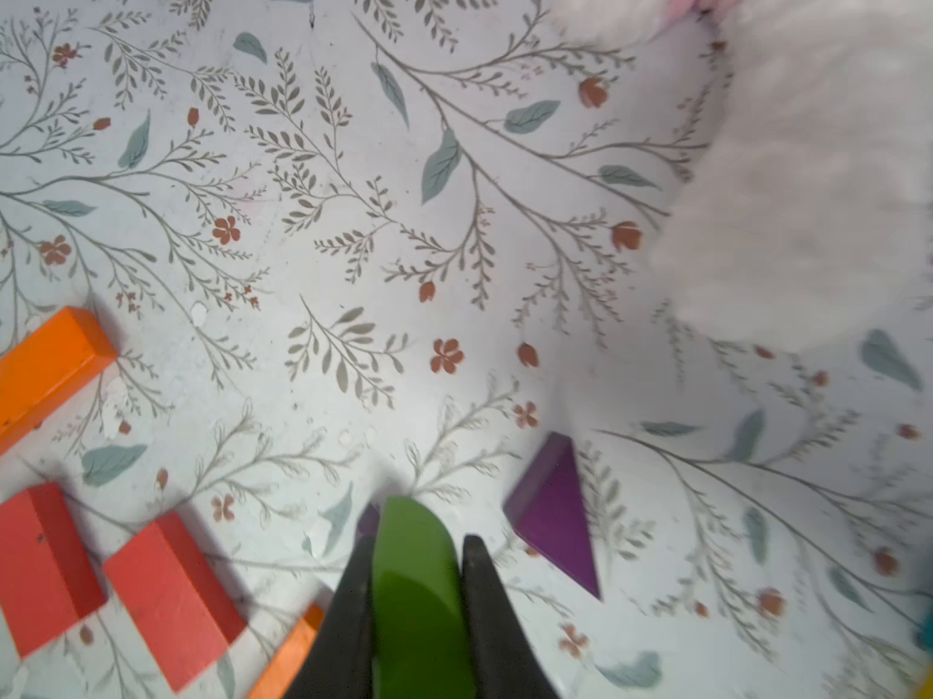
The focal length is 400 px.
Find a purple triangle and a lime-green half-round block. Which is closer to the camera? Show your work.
Purple triangle: at (543, 505), depth ≈ 15.7 cm
Lime-green half-round block: at (423, 655), depth ≈ 6.9 cm
Compare the depths: 6.9 < 15.7
Closer to the camera: lime-green half-round block
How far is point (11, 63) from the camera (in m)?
0.227
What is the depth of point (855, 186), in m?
0.131
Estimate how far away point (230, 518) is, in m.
0.189
